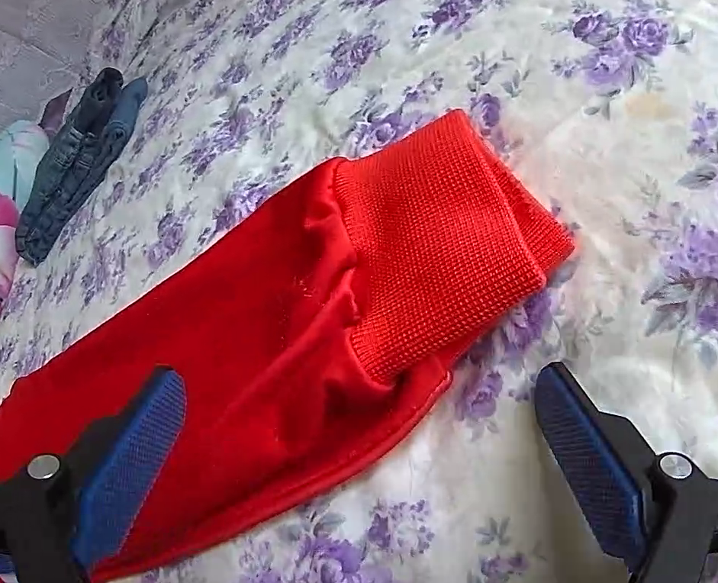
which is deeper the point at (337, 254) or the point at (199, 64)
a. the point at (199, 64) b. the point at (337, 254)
a

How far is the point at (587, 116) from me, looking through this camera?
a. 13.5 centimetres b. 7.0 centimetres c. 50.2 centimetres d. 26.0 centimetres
a

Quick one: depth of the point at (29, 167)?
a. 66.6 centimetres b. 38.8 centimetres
a

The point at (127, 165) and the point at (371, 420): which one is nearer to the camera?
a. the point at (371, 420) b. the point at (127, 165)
a

